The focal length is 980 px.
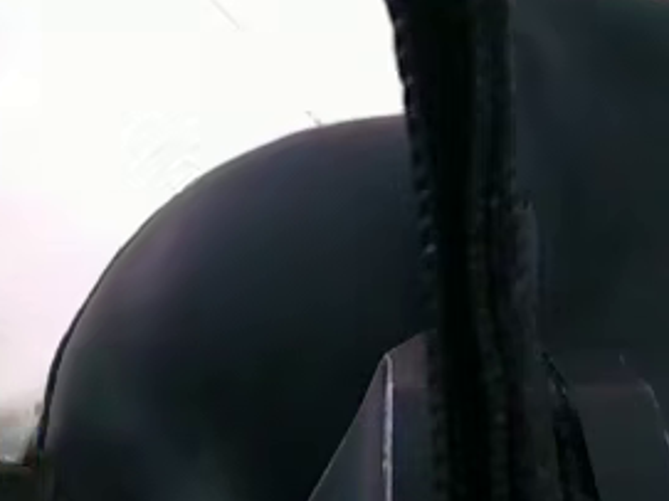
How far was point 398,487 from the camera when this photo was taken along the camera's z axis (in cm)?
6.8

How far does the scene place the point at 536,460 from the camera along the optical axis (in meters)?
0.064

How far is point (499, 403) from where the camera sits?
0.210 feet

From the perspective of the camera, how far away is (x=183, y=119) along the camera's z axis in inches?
9.95

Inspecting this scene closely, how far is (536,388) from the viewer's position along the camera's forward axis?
0.216 feet

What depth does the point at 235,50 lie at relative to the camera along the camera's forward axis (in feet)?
0.901

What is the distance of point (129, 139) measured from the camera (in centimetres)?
24.6

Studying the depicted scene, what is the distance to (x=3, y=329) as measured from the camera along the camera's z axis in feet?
0.667
